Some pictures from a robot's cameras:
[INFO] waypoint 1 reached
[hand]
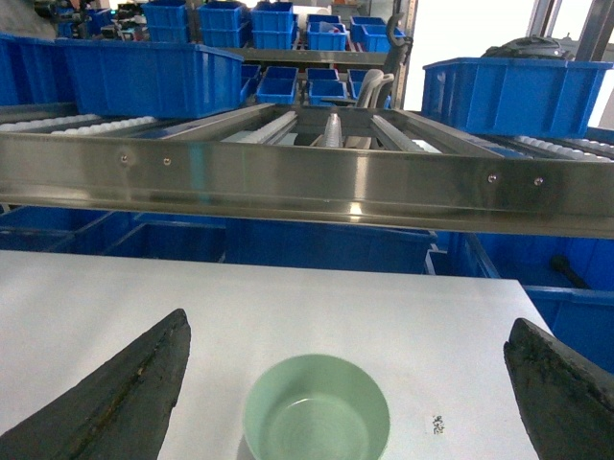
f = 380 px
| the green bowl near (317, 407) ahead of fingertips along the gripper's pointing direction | 6.1 inches. |
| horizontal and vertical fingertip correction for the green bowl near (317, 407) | Left by 0.4 inches / down by 9.8 inches. |
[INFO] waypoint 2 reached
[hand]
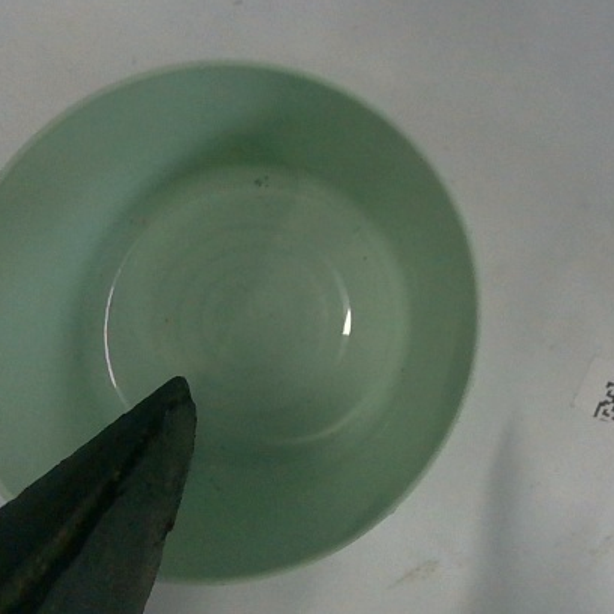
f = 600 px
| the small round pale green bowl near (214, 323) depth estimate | 7.0 inches. |
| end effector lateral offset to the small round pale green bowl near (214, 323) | Left by 2.5 inches. |
